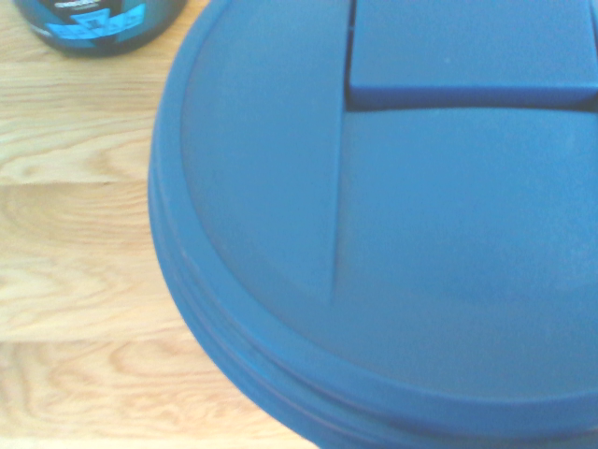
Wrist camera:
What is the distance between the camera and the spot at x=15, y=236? 13.4 in
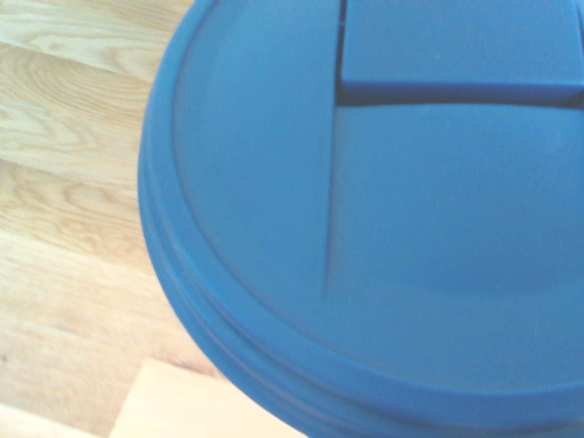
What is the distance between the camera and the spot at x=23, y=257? 14.1 in
